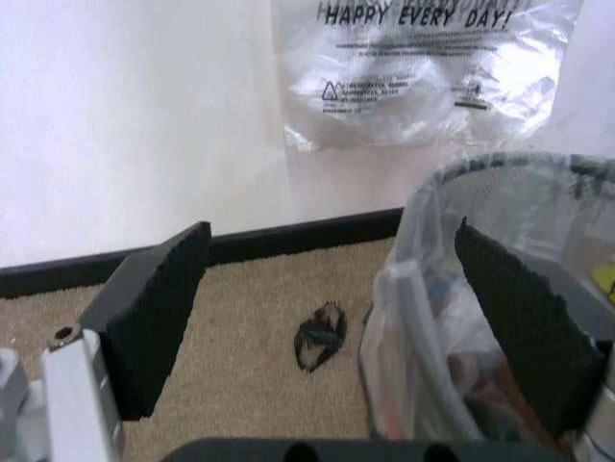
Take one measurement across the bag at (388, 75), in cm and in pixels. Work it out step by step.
Actual span: about 33.1 cm
Edges: (280, 75), (557, 75)
Span in pixels = 557 - 280 = 277 px
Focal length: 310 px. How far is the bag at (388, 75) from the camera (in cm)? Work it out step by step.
Distance = focal length * actual span / span in pixels = 310 * 33.1 / 277 = 37.0 cm
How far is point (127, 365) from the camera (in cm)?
7.5
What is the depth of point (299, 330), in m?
0.500
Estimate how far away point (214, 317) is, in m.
0.514
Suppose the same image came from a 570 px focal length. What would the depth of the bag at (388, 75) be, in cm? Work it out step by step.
Distance = focal length * actual span / span in pixels = 570 * 33.1 / 277 = 68.1 cm
